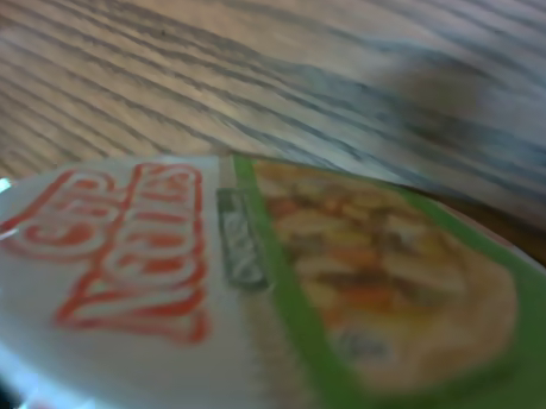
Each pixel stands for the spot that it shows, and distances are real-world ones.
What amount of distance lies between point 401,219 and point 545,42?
53 mm

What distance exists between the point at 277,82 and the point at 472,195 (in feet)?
0.207

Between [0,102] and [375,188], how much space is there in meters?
0.161

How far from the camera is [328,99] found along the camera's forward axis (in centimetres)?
11.4

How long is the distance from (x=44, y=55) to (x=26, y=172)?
0.050m

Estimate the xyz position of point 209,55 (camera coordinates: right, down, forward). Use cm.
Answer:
(-2.1, -4.9, 12.4)

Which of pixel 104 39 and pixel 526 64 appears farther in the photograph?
pixel 104 39

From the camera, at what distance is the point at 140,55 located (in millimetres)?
133

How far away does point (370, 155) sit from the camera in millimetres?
112

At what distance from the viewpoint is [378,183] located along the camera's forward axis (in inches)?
4.44

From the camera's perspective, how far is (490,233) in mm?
105

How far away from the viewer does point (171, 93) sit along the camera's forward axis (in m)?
0.131

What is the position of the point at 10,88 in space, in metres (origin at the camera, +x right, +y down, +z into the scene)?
(-0.113, -0.050, 0.157)

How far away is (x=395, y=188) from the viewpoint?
0.111m

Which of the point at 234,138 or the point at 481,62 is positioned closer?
the point at 481,62

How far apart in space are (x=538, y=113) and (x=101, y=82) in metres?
0.137

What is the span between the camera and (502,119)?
101 millimetres

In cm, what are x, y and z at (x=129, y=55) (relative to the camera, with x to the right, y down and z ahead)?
(-5.2, -5.4, 13.5)

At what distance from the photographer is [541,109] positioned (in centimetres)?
9.8

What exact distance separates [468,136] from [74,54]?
0.455ft

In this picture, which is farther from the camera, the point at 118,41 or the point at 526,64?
the point at 118,41
